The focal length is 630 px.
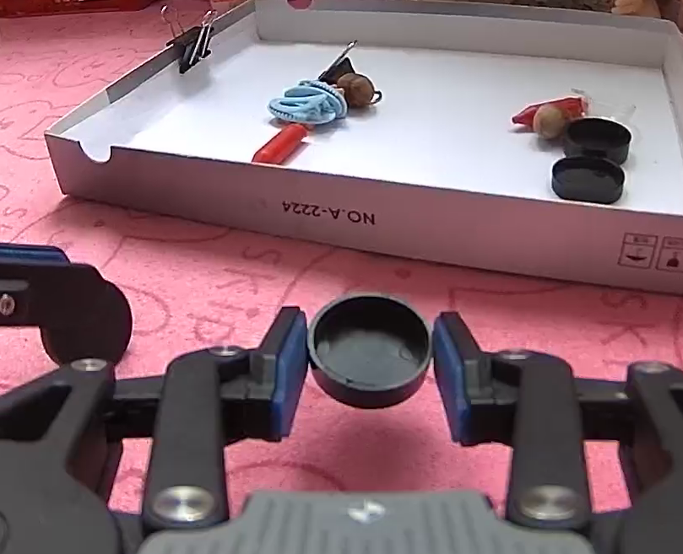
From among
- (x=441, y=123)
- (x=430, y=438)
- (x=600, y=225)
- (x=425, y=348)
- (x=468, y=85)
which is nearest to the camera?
(x=425, y=348)

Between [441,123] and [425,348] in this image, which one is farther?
[441,123]

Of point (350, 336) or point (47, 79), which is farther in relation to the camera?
point (47, 79)

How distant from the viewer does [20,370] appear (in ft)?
0.679

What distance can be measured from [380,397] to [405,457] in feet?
0.131

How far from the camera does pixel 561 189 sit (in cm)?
25.9

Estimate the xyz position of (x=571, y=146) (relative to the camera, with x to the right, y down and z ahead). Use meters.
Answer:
(0.109, -0.060, 0.279)

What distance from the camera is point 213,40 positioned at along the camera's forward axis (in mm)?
393

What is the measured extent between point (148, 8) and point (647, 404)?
62.4 cm

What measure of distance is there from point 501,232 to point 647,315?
0.061 m

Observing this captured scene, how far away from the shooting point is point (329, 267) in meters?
0.240

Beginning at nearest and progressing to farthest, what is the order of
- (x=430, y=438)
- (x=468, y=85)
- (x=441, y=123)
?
(x=430, y=438), (x=441, y=123), (x=468, y=85)

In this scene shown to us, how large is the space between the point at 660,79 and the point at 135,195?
31.4cm

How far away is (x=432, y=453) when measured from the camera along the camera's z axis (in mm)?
176

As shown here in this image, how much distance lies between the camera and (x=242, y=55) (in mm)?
422

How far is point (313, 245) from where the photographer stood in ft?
0.822

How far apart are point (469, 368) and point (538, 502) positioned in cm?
4.7

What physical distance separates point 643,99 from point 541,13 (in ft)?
0.306

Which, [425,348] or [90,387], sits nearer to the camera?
[90,387]

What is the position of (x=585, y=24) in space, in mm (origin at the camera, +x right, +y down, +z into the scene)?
(157, -158, 359)

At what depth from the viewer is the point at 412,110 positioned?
0.334m

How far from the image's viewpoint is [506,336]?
0.206 metres

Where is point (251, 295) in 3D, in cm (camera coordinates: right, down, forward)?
(-3.3, 0.7, 23.1)
